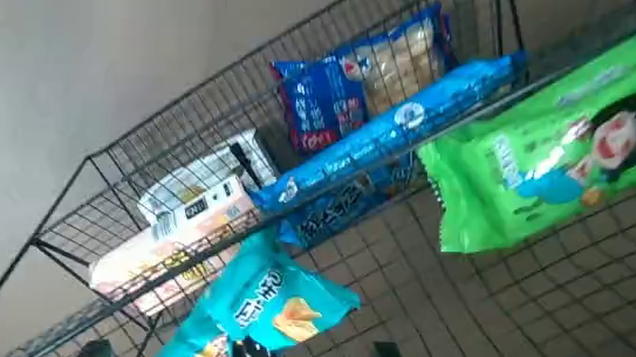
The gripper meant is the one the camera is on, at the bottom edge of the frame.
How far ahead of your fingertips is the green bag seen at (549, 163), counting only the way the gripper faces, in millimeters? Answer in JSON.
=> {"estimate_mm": 14}
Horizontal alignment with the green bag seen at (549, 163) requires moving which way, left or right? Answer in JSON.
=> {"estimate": "right"}
